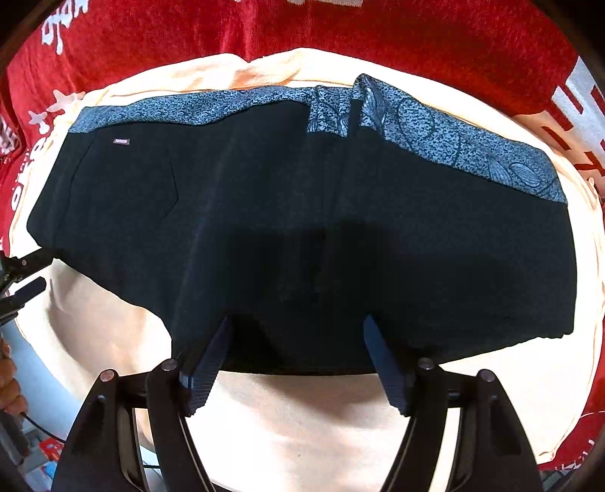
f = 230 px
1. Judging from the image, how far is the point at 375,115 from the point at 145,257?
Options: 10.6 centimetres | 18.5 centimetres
18.5 centimetres
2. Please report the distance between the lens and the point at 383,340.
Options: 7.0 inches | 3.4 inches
3.4 inches
